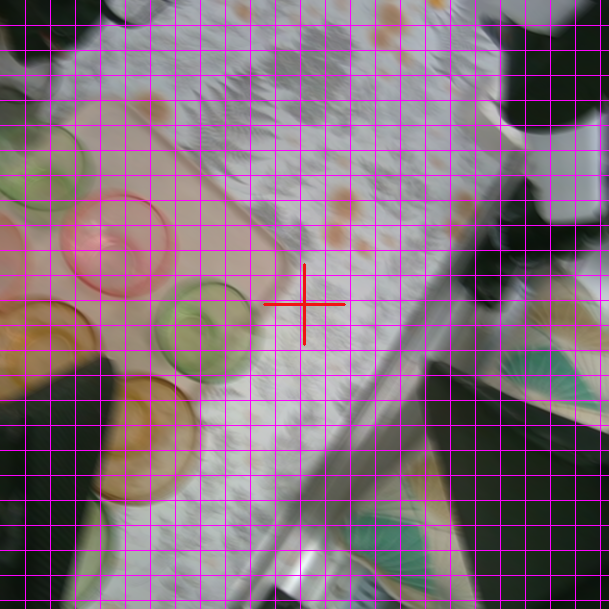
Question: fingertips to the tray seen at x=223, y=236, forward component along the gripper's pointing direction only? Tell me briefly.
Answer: 30.4 cm in the pointing direction.

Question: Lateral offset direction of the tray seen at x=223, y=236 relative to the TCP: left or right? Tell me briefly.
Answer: Left for the tray seen at x=223, y=236.

